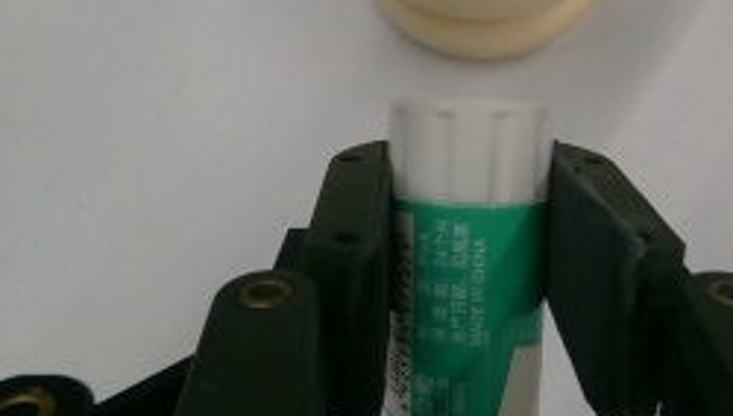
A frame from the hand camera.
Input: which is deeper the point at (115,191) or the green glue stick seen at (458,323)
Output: point at (115,191)
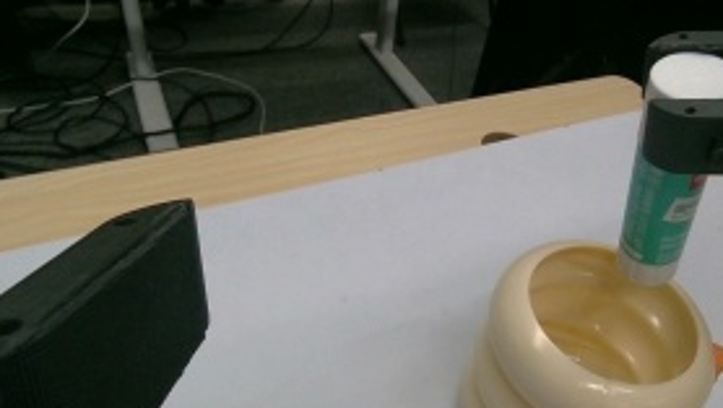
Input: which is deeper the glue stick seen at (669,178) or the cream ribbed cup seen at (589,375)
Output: cream ribbed cup
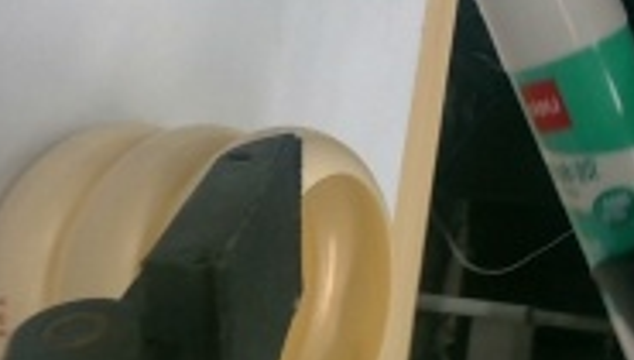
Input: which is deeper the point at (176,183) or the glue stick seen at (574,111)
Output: point at (176,183)
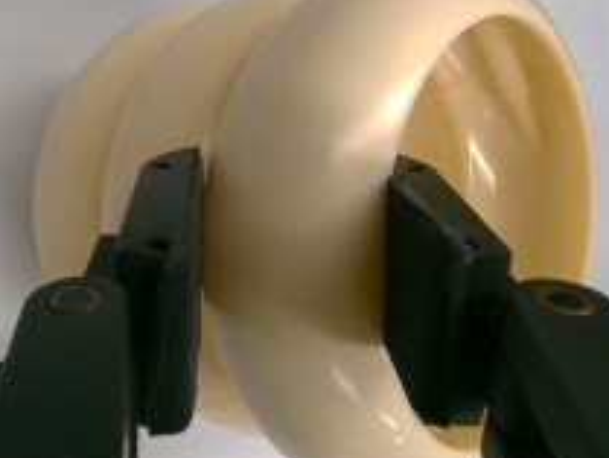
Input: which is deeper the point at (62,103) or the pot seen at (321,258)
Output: point at (62,103)
